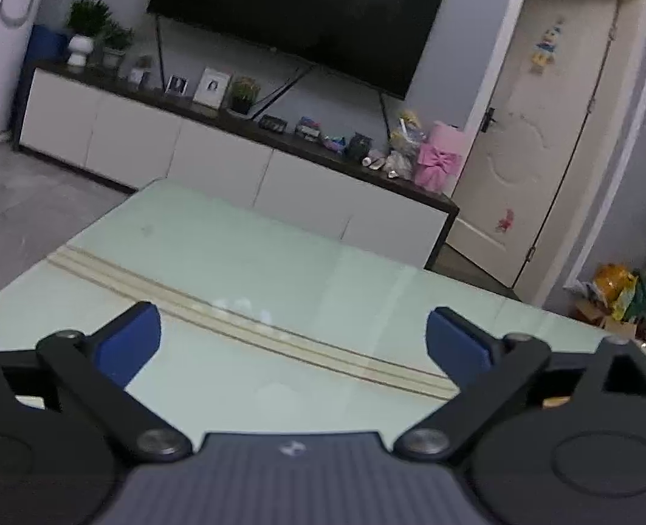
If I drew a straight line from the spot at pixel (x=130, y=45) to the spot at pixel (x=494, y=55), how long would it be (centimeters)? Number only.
178
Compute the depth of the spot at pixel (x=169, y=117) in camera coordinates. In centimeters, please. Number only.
170
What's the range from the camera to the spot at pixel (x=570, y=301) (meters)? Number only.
2.47
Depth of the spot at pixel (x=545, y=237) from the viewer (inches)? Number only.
100
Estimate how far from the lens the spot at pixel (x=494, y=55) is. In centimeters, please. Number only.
192
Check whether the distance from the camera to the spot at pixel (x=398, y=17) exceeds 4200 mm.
No.
